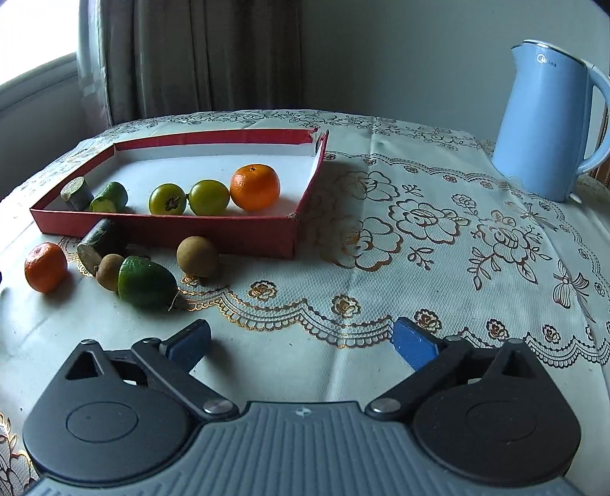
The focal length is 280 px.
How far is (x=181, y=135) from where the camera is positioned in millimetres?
337

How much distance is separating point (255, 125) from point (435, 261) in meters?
0.39

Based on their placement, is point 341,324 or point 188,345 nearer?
point 188,345

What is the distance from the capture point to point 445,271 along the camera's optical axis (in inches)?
7.46

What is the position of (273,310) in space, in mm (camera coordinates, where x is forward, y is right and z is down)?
(167, -17, 33)

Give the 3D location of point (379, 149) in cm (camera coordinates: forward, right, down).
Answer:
(36.7, 10.8, -14.5)

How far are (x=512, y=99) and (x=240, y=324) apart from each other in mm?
469

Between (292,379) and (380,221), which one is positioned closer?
(292,379)

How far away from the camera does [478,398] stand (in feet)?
0.17

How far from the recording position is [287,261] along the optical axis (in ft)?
0.65

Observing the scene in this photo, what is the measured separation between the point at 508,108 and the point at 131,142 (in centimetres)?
57.6

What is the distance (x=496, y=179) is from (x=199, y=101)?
892mm

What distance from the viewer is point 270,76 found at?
1025 mm

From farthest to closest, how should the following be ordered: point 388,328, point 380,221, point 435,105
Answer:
point 435,105 > point 380,221 > point 388,328

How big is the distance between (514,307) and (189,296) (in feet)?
0.74

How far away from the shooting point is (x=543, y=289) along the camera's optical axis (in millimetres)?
171

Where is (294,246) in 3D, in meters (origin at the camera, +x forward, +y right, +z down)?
(0.197, -0.006, -0.005)

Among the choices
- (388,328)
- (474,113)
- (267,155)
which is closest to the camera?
(388,328)

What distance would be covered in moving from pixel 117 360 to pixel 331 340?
109 millimetres

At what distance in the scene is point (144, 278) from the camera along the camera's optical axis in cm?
15.7

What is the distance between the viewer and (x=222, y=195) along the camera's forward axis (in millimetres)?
227

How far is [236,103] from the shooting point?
0.94m

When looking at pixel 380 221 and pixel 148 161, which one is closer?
pixel 380 221
